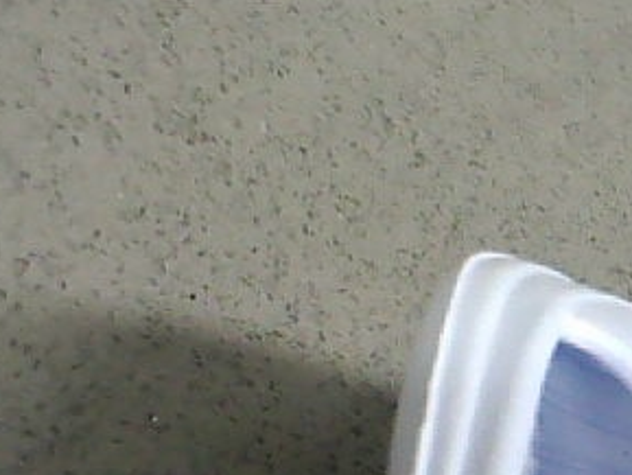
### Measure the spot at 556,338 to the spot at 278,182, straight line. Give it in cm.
17.3

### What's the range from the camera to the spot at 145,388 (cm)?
24.9

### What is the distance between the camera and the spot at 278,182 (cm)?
30.6

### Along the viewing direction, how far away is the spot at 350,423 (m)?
0.285

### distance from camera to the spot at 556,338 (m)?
0.142

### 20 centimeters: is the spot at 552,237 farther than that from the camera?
Yes.

